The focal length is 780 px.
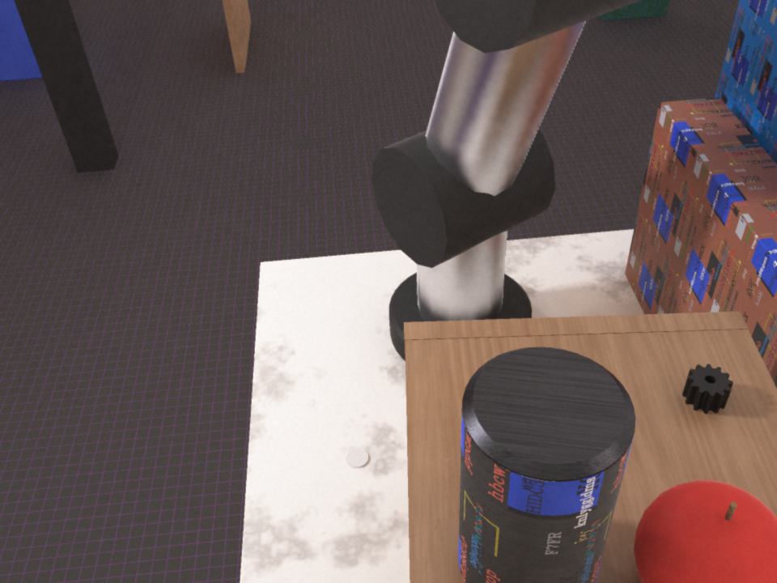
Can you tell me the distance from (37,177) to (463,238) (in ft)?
8.17

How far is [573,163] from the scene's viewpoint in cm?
262.4

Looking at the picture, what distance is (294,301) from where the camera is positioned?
81.1 centimetres

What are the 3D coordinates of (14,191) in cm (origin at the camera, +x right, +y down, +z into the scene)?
(-127.7, -34.1, 265.7)

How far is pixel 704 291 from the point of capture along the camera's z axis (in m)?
0.63

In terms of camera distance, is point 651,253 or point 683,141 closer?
point 683,141

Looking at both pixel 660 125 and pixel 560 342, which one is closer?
pixel 560 342

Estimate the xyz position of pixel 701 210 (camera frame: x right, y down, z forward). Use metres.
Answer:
(0.250, -0.064, 0.623)

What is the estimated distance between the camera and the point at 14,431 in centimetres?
187.0

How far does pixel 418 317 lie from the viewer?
73.4 centimetres

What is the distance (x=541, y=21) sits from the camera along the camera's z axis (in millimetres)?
427

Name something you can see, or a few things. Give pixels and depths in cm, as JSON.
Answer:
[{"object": "coin", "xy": [357, 458], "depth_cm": 65.7}]

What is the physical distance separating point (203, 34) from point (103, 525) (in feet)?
8.33

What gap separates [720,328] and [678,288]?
0.644 feet

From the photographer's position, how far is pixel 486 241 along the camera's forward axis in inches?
25.55

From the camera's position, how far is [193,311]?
7.089 ft

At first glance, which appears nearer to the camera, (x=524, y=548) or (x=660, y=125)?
(x=524, y=548)

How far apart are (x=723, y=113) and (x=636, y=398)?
1.091ft
